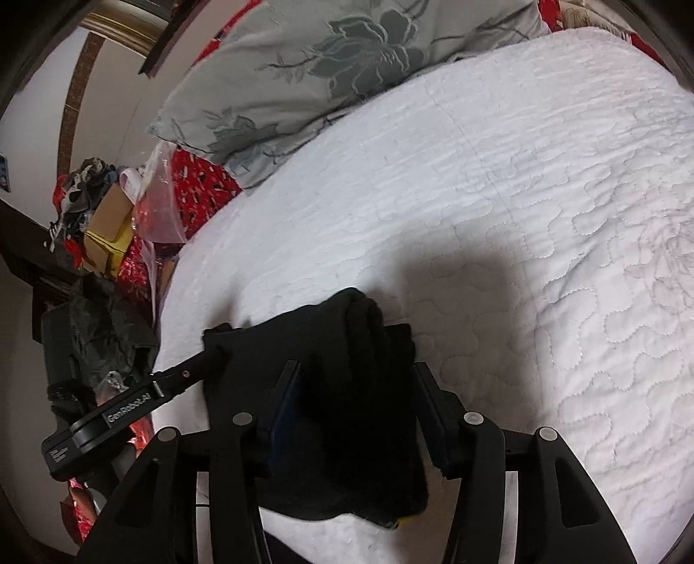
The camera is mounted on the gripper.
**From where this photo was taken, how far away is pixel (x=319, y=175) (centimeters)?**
around 28.3 cm

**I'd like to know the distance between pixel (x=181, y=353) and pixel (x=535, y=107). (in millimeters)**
around 559 mm

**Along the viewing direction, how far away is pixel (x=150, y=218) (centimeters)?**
around 62.2 cm

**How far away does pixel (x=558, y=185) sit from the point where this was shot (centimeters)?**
around 11.9 cm

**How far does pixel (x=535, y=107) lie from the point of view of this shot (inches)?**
around 5.5 in

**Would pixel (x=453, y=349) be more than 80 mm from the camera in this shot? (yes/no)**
yes

